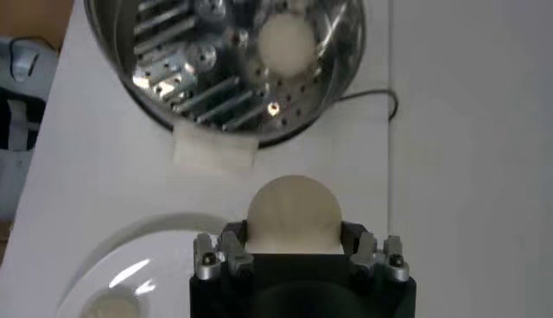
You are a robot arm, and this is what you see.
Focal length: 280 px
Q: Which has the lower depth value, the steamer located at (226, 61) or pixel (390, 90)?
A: The steamer located at (226, 61).
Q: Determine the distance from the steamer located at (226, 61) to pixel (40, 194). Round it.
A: 34 centimeters.
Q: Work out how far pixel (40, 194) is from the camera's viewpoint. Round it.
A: 41 centimeters.
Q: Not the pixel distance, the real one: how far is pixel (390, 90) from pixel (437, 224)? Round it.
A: 29 centimeters.
